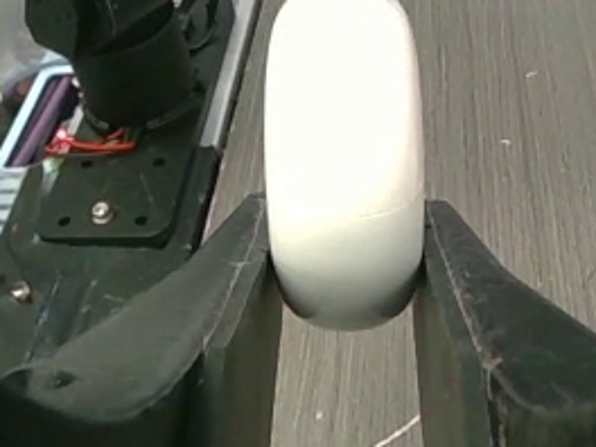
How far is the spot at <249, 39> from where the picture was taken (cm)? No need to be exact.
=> 55 cm
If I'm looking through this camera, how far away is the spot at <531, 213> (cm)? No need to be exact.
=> 42 cm
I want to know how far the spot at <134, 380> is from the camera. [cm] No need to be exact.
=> 8 cm
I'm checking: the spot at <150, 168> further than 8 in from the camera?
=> yes
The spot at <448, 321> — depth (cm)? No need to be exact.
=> 9 cm
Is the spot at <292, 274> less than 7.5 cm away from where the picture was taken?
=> no
